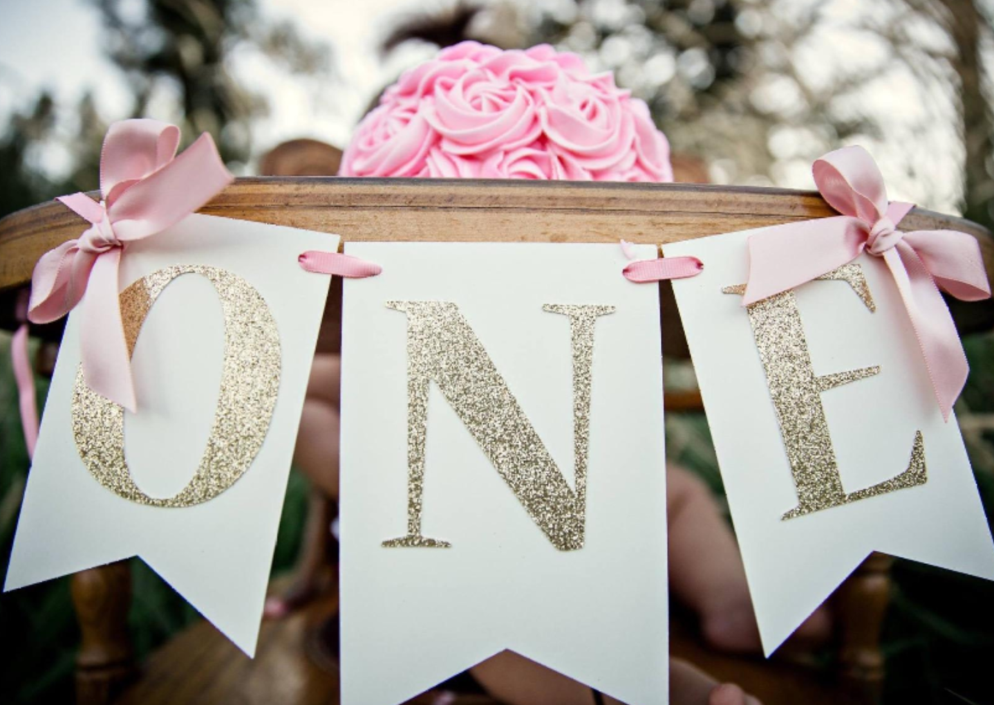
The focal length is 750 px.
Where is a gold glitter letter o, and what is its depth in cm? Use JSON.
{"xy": [233, 391], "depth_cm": 29.5}
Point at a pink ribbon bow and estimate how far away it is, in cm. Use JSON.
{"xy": [119, 223], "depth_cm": 29.8}
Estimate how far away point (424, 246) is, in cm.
30.2
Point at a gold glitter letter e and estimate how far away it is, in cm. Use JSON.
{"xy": [807, 400], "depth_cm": 30.7}
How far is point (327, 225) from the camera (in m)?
0.30
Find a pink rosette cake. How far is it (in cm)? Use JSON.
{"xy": [509, 122], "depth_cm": 35.5}
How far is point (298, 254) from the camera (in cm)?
30.1
